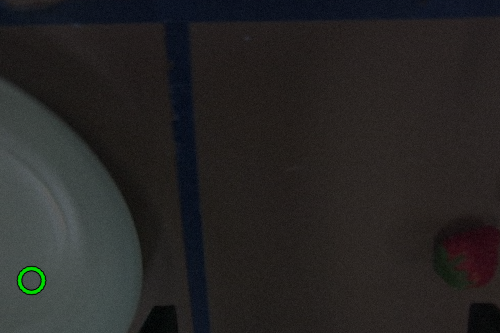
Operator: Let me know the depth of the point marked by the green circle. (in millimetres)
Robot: Depth: 240mm.
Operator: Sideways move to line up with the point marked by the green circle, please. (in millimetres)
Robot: 141mm left, roughly.
